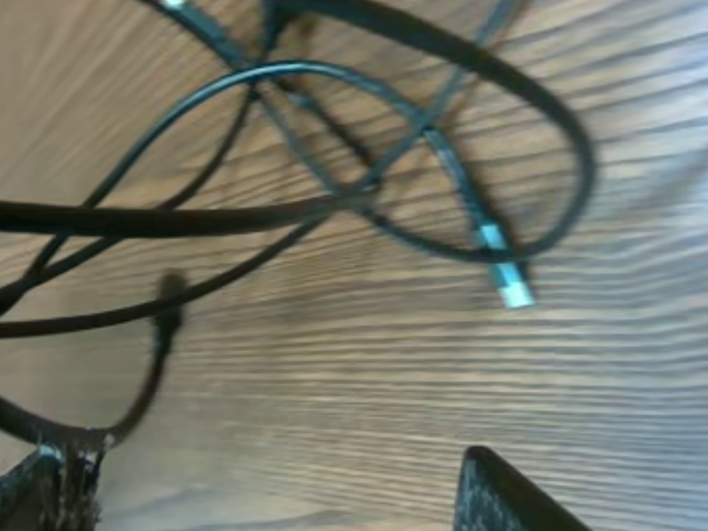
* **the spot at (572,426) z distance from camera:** 217 millimeters
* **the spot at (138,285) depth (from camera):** 361 millimeters
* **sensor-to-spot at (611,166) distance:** 200 millimeters
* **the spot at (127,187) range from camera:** 359 millimeters
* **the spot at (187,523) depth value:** 356 millimeters
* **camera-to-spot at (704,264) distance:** 189 millimeters
